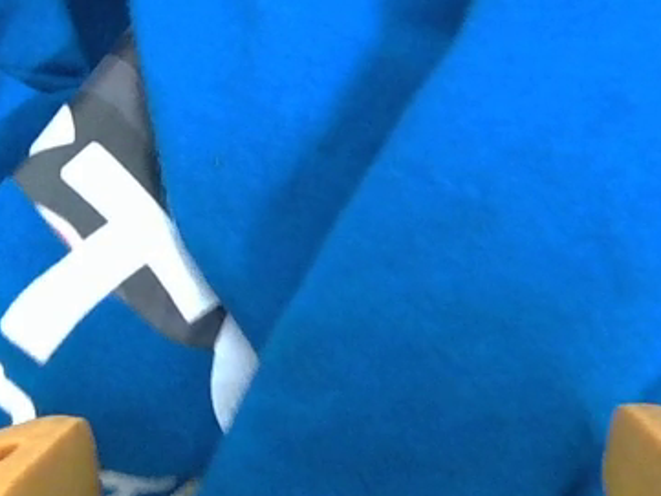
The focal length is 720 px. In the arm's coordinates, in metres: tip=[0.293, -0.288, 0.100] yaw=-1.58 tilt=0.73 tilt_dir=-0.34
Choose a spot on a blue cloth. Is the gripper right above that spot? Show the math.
Blue cloth: at (502, 22)
Where the gripper would land: (344, 442)
Gap right in the picture ≈ 0.017 m
Gap up in the picture ≈ 0.054 m
Picture right, in the arm's axes = (cos(yaw), sin(yaw)) = (cos(-1.58), sin(-1.58)) = (-0.009, -1.000)
Picture up, in the arm's axes = (-sin(yaw), cos(yaw)) = (1.000, -0.009)
Move = gap right × picture right + gap up × picture up = 0.017 × (-0.009, -1.000) + 0.054 × (1.000, -0.009) = (0.054, -0.017) m
New position = tip + move = (0.293, -0.288) + (0.054, -0.017) = (0.347, -0.305) m
Length of the move = √(0.054² + (-0.017)²) = 0.057 m
Lined up (within 0.02 m)? 0.057 ≥ 0.02, so no
